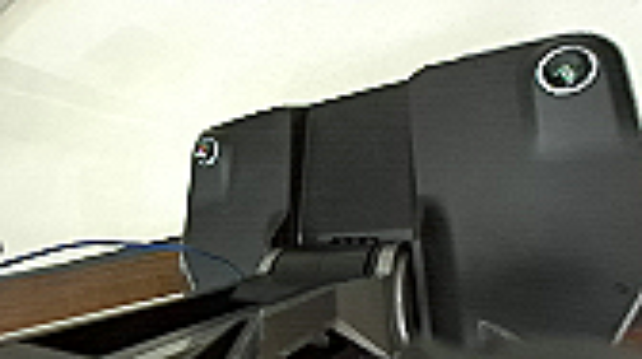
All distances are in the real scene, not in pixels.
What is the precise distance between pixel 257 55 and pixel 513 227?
2.525 ft

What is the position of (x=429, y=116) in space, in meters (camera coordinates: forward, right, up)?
(0.443, 0.141, 0.081)

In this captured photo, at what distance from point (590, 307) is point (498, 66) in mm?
279

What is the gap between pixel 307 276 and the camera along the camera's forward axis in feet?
1.220

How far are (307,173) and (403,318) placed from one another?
0.940 feet

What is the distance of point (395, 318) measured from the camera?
0.335 metres

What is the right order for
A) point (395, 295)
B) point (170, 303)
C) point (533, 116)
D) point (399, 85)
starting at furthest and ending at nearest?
point (399, 85), point (533, 116), point (395, 295), point (170, 303)

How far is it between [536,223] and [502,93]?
0.156 m

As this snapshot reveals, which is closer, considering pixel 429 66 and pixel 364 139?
pixel 429 66

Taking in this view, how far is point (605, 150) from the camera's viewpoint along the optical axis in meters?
0.357

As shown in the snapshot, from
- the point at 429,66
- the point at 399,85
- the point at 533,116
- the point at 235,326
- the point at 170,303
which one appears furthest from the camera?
the point at 399,85

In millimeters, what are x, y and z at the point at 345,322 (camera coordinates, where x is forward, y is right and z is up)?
(281, 21, -117)

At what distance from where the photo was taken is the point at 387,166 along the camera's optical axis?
49.3 centimetres

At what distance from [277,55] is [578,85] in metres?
0.690

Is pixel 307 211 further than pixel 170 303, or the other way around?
pixel 307 211

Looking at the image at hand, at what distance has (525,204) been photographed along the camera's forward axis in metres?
0.379

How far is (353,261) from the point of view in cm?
36.2

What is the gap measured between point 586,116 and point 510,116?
2.85 inches

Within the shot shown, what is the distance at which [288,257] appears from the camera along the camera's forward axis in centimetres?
40.7

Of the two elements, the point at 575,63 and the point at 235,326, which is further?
the point at 575,63

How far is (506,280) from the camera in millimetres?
369

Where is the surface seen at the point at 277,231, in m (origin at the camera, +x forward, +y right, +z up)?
(0.518, -0.065, -0.078)

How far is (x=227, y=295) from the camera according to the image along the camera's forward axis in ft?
0.920
